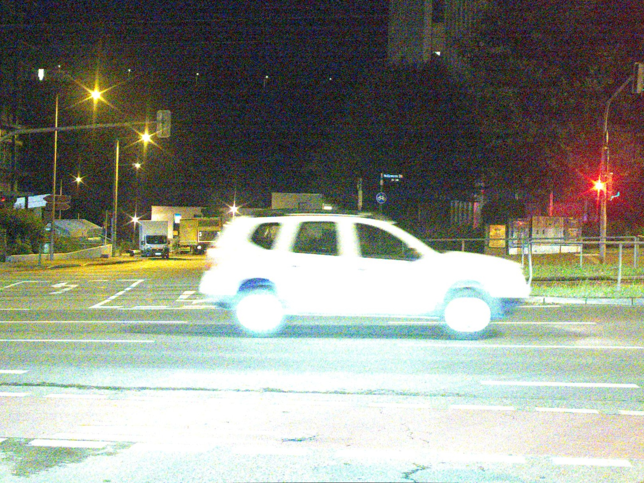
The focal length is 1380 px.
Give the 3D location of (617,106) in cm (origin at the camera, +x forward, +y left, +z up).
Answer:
(5182, -1113, 507)

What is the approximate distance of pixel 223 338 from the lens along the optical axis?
17.9 meters

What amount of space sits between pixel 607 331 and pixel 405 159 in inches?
1564

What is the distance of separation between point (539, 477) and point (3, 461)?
3408 mm

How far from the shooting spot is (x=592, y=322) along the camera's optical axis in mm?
20497

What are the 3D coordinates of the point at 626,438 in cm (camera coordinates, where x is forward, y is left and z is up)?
(1029, -228, -146)

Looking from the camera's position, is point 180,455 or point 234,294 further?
point 234,294

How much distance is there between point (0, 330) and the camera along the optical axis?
1903 cm

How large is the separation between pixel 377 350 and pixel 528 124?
35163mm

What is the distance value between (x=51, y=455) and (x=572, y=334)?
1100 cm

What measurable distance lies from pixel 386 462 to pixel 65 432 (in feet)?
8.16

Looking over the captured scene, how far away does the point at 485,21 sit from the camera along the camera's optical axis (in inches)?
2613

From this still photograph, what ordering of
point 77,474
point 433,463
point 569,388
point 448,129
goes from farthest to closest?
point 448,129, point 569,388, point 433,463, point 77,474

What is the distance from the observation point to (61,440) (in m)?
9.62

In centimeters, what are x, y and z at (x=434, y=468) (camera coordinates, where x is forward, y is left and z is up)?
(888, -73, -145)

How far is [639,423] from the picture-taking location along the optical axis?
440 inches

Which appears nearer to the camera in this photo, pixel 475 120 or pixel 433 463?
pixel 433 463

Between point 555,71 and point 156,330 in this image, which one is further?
point 555,71

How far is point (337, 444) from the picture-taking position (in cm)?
972

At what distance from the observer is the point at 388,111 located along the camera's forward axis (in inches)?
2321

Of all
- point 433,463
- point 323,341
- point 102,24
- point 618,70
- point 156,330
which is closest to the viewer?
point 433,463

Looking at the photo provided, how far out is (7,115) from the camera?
7688 centimetres

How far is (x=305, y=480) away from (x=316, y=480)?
0.16 meters
